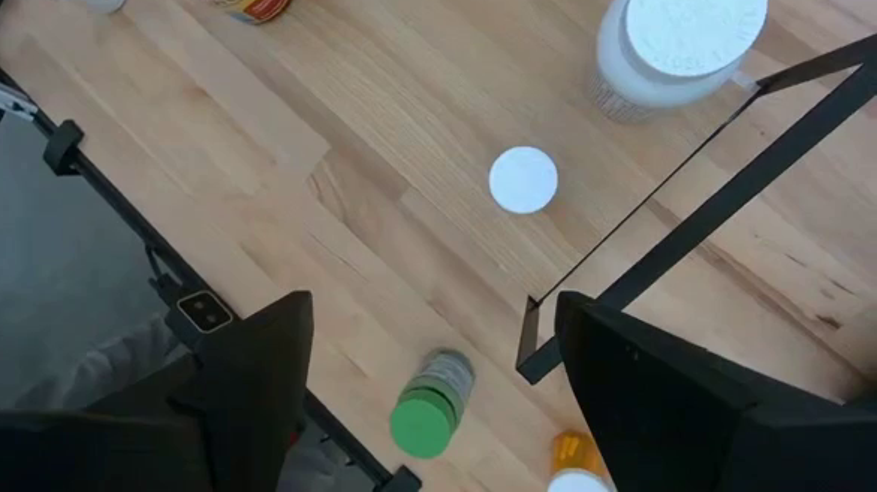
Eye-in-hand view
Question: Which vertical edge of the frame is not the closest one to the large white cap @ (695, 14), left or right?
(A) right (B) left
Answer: B

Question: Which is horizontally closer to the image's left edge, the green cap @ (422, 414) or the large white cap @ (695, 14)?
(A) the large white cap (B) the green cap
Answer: B

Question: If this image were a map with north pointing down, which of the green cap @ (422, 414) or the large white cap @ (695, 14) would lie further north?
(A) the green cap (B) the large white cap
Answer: A

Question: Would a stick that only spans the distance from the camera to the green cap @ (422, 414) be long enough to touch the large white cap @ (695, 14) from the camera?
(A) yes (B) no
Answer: A

